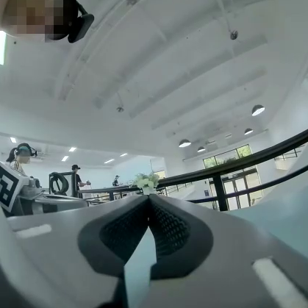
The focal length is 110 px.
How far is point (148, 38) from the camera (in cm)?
178.2
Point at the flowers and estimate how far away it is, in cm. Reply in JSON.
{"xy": [148, 180], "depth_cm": 66.2}
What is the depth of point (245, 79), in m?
2.881
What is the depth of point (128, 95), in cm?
320.3
